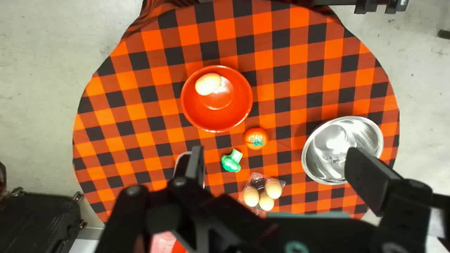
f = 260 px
Quick one: depth of the tomato (millimeters)?
Answer: 655
How far back from the lens is the round table (millimeters)?
Answer: 647
Which one is less deep in the scene, the green broccoli or the pale tan egg?
Answer: pale tan egg
Does a 100 mm opening suffice to grasp the green broccoli across its width? Return a boolean.
Answer: true
I'm curious how wide the tomato is. In millimeters, please.
Answer: 60
How far away does the orange bowl sit from the point where this was shot (millimeters)?
Answer: 651
Looking at the picture, what's the actual width of the orange bowl (millimeters)?
Answer: 165
